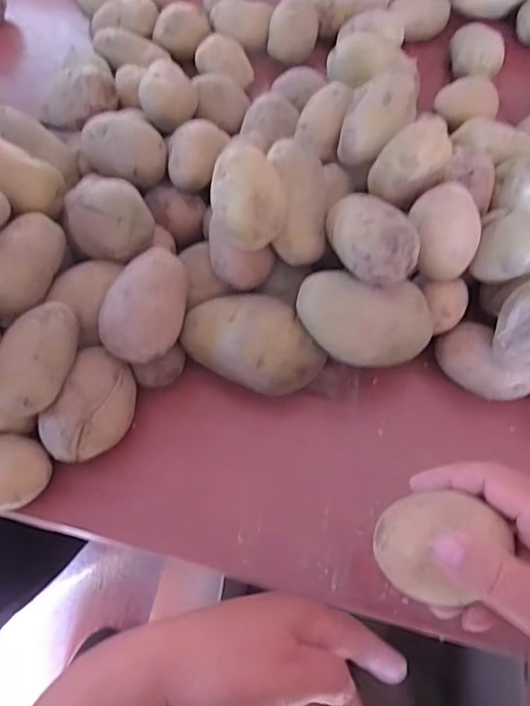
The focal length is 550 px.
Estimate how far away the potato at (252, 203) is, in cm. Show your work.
Edge pixels: (246, 143), (246, 250)
True size ~ 6.9 cm
Size in pixels = 250 - 143 = 107 px
Distance from the camera = focal length * true size / size in pixels = 550 * 6.9 / 107 = 35.5 cm
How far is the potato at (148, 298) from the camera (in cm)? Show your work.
Edge pixels: (149, 248), (148, 362)
True size ~ 8.0 cm
Size in pixels = sqrt((149 - 148)**2 + (362 - 248)**2) = 114 px
Distance from the camera = focal length * true size / size in pixels = 550 * 8.0 / 114 = 38.6 cm
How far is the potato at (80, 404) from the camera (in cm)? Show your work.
Edge pixels: (122, 362), (58, 461)
True size ~ 8.5 cm
Size in pixels = sqrt((122 - 58)**2 + (461 - 362)**2) = 118 px
Distance from the camera = focal length * true size / size in pixels = 550 * 8.5 / 118 = 39.6 cm
